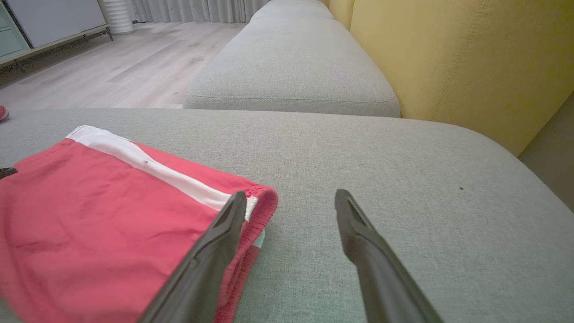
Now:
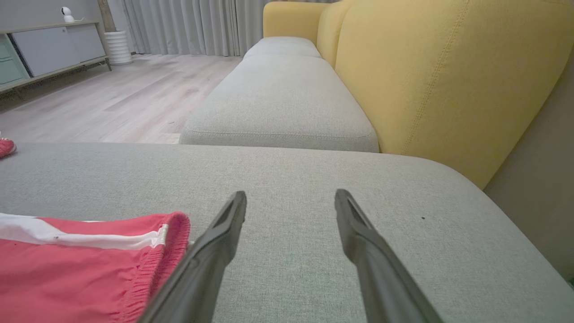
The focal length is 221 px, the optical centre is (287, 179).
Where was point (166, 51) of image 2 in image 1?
[168, 19]
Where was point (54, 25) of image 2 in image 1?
out of view
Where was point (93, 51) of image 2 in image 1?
[93, 20]
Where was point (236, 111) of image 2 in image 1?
[242, 74]
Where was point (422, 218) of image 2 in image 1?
[460, 188]
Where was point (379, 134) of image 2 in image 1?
[400, 100]
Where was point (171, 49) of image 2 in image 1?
[174, 16]
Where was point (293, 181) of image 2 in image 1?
[309, 145]
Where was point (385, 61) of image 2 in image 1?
[412, 15]
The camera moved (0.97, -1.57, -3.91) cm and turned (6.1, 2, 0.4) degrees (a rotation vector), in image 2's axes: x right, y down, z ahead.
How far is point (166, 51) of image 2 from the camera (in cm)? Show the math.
Same point in image 1: (168, 19)
Lens distortion: small
Corrected for the turn = (168, 19) rotated by (-6.1, -2, -0.4) degrees = (165, 51)
Parallax in x = 165 - 166 = -1 px, too small to triangulate
Depth by eye ≈ 335.1 cm
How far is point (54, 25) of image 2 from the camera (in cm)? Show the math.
Same point in image 1: out of view, so can't triangulate
Depth by eye ≈ 175.9 cm
